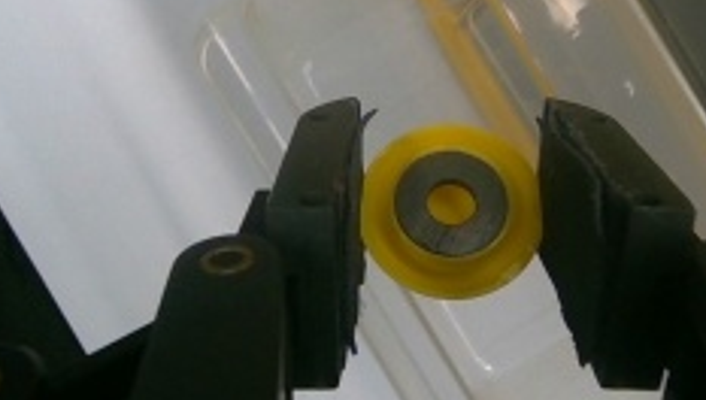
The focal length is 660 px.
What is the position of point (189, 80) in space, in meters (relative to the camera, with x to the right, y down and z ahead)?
(-0.100, -0.075, 0.409)

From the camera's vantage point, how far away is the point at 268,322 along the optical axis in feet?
0.207

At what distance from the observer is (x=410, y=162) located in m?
0.090

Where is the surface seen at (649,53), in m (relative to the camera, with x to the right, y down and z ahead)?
(0.059, -0.029, 0.125)

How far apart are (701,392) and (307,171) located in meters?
0.050

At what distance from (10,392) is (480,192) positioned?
57mm

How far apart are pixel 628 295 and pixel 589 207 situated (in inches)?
0.45

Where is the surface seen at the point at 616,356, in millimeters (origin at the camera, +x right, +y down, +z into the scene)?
(31, 18, 78)

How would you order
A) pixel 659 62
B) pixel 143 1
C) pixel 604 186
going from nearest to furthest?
pixel 604 186 → pixel 659 62 → pixel 143 1

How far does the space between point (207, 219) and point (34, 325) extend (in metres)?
0.157

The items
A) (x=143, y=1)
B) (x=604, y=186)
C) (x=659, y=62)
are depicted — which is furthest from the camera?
(x=143, y=1)

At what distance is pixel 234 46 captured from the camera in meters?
0.124

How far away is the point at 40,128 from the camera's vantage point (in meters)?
0.409

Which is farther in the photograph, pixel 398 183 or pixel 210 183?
pixel 210 183

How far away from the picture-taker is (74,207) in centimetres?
41.2

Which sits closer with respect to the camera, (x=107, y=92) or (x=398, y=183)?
(x=398, y=183)

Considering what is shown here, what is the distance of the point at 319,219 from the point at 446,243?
0.021 m

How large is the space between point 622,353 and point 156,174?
0.369m

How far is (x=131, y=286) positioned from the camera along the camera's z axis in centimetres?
41.6

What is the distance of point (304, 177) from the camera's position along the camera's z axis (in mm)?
83

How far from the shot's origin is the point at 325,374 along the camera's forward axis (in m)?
0.081

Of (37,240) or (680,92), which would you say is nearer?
(680,92)

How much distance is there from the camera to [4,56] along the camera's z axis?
40.6 cm
